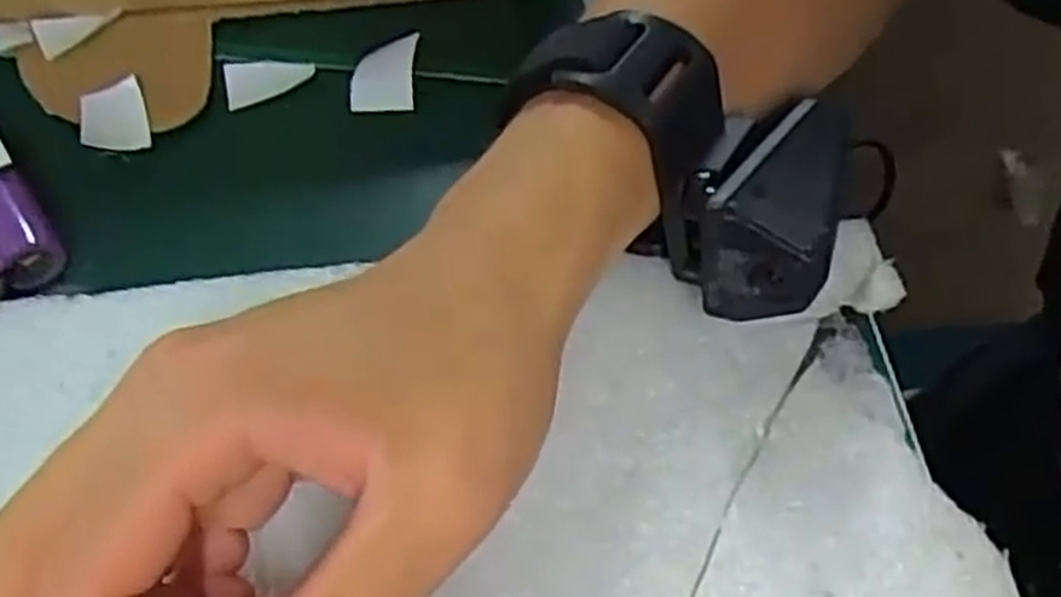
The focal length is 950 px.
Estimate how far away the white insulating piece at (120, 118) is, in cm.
30.7
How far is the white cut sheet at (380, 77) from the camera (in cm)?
31.9
